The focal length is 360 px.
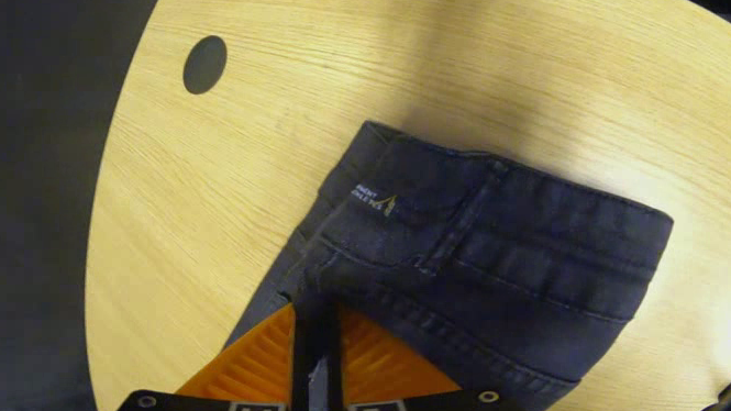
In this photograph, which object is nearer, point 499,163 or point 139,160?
point 499,163

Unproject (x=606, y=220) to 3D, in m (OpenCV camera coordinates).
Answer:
(0.113, 0.012, 0.136)

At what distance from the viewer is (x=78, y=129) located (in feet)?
0.904

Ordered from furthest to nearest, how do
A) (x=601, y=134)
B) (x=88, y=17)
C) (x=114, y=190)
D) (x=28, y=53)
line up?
1. (x=114, y=190)
2. (x=88, y=17)
3. (x=28, y=53)
4. (x=601, y=134)

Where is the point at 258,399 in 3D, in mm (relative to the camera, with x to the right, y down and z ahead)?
(-26, 62, 80)

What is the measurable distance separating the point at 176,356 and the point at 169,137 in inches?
9.80

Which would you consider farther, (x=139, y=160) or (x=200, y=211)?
(x=139, y=160)

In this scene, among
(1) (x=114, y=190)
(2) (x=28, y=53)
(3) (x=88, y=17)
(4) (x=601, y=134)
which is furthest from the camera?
(1) (x=114, y=190)

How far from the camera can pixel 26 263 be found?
0.277m

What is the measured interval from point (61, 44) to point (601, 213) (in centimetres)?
43.1

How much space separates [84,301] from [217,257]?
0.355 metres

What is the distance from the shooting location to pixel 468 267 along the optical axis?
159mm

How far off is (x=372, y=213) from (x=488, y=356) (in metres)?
0.101

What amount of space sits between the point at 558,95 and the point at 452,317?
13.2 centimetres

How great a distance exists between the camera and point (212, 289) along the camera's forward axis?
258mm

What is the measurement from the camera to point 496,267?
0.503ft

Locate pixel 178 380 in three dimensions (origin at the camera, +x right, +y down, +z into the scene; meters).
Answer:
(-0.186, 0.224, 0.296)

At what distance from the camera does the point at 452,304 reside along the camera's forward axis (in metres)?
0.158

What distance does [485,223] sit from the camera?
158mm

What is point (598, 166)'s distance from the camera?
0.146m

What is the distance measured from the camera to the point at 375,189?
18.0 centimetres

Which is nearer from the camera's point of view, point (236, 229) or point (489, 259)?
point (489, 259)

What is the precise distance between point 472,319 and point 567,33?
0.555 ft
